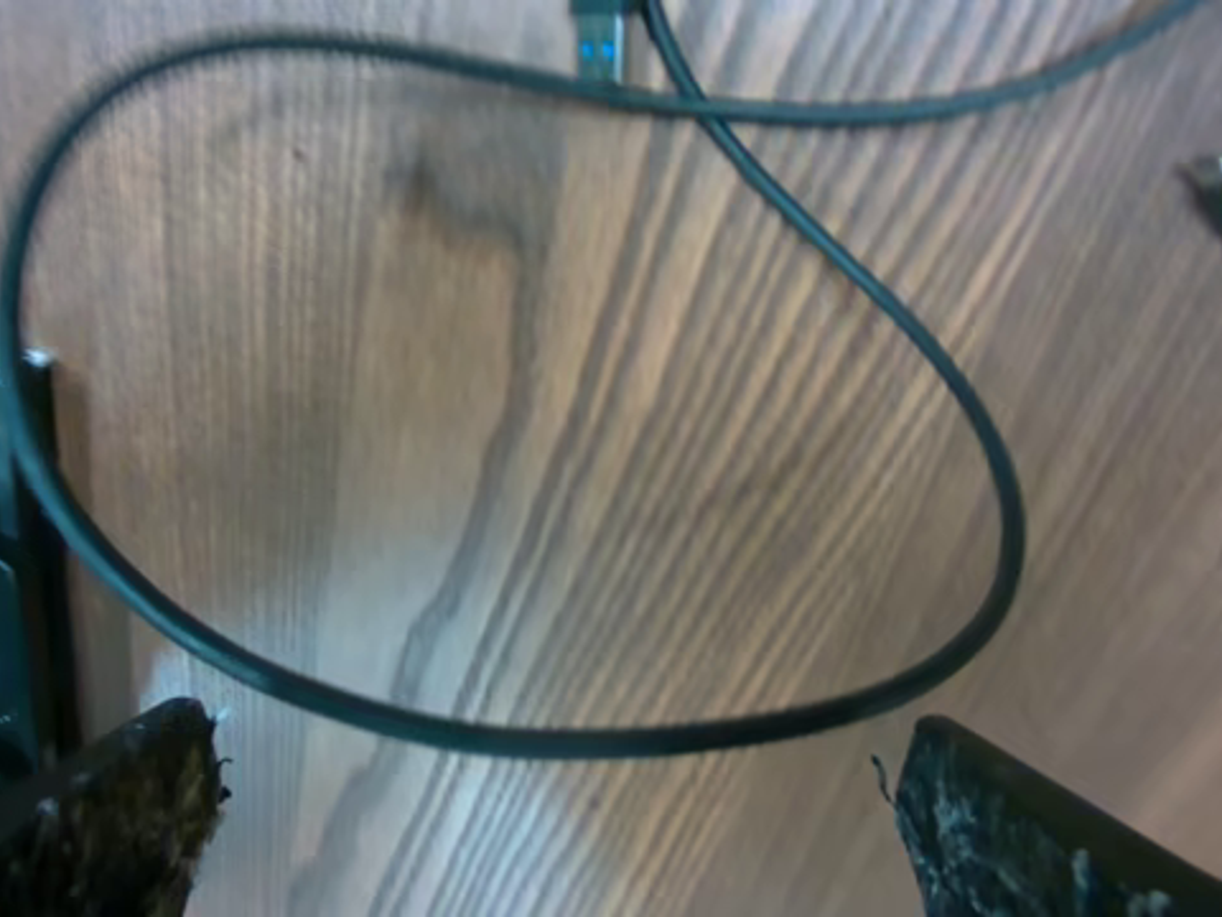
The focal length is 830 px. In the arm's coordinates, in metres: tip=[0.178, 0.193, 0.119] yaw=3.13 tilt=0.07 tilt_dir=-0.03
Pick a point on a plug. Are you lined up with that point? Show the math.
Plug: pixel (599, 67)
Spot straight below the gripper: (602, 361)
Gap right in the image ≈ -0.002 m
Gap up in the image ≈ 0.070 m
Image right, in the arm's axes = (cos(yaw), sin(yaw)) = (cos(3.13), sin(3.13)) = (-1.000, 0.012)
Image up, in the arm's axes = (-sin(yaw), cos(yaw)) = (-0.012, -1.000)
Move = gap right × image right + gap up × image up = -0.002 × (-1.000, 0.012) + 0.070 × (-0.012, -1.000) = (0.001, -0.070) m
Goal = tip + move = (0.178, 0.193) + (0.001, -0.070) = (0.179, 0.123) m
Distance to move = √(0.001² + (-0.070)²) = 0.070 m
Lined up (within 0.02 m)? 0.070 ≥ 0.02, so no
